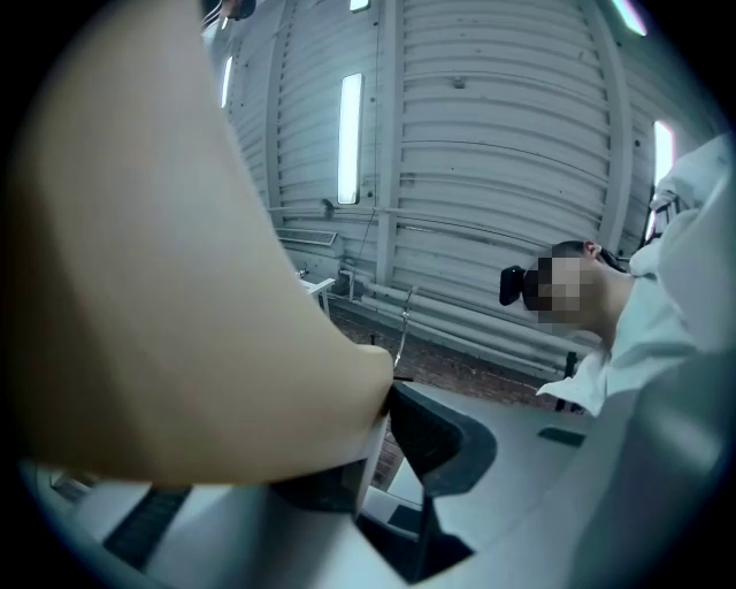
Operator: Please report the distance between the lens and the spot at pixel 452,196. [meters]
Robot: 1.30 metres
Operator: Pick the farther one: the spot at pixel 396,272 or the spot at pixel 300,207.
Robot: the spot at pixel 300,207
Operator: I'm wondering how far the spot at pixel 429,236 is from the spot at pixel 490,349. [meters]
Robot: 1.16 metres
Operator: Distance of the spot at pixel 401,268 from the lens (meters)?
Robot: 1.87 metres
